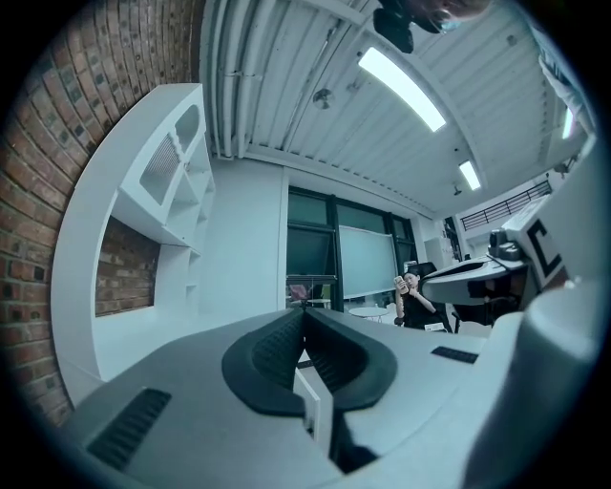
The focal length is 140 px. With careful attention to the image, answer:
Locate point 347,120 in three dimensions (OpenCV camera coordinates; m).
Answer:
(0.533, -1.475, 1.416)

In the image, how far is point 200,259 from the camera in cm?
102.7

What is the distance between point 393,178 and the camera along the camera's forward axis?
7.779 feet

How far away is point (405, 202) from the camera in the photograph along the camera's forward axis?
2.956m

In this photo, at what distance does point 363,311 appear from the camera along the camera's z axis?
1564 millimetres

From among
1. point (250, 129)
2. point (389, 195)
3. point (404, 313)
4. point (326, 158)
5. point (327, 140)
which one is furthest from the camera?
point (389, 195)

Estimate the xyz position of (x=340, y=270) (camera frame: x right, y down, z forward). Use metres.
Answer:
(0.552, 0.456, 2.146)

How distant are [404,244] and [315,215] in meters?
2.536

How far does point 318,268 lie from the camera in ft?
7.052

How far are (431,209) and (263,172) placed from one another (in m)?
4.681

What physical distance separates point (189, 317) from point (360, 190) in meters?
2.850

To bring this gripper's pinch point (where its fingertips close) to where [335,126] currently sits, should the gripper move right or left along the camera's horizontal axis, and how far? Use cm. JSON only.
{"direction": "right", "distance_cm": 38.4}

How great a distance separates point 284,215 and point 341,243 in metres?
1.111

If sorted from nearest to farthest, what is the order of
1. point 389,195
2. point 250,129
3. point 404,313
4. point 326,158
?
point 404,313, point 250,129, point 326,158, point 389,195

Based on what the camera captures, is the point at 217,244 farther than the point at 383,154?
No

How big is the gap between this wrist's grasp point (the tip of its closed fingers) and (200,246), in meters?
1.271

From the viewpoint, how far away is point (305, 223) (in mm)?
2147

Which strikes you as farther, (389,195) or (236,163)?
(389,195)

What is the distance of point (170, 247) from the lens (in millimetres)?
742

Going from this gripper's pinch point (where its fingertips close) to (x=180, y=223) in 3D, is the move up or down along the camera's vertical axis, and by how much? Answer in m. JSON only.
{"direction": "up", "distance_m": 0.176}

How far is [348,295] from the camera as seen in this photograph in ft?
7.147

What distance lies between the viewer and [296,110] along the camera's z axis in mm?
1315

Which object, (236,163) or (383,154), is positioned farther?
(383,154)

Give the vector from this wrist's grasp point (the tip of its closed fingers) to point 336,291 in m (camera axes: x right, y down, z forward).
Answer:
(0.474, 0.708, 1.954)

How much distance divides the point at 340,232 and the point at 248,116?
214.6cm

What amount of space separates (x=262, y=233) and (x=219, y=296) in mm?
805

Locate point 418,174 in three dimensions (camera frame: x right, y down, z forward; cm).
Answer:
(217.8, -127.8, 217.2)
